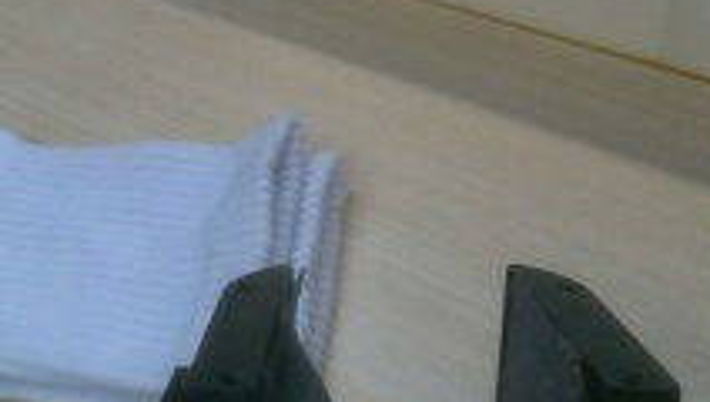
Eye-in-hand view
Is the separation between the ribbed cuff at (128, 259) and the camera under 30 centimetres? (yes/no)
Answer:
yes
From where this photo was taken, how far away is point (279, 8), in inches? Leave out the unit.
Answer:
9.5
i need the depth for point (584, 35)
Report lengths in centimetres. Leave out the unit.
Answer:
19.9
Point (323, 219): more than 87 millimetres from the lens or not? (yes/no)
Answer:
yes
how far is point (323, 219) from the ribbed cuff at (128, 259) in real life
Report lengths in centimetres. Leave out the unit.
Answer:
5.2
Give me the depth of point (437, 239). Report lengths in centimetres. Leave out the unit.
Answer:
17.9
